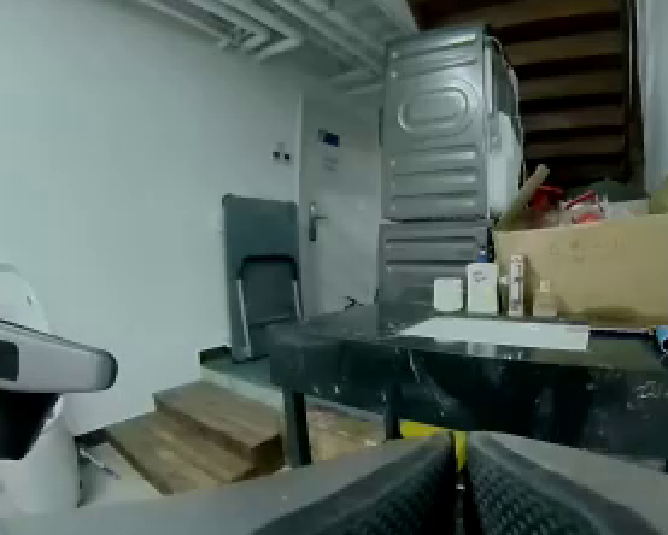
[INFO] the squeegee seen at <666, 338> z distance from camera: 456 mm
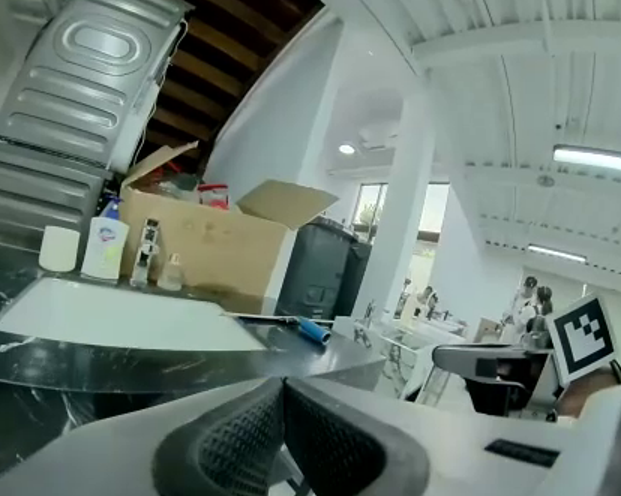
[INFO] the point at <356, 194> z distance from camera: 4826 mm
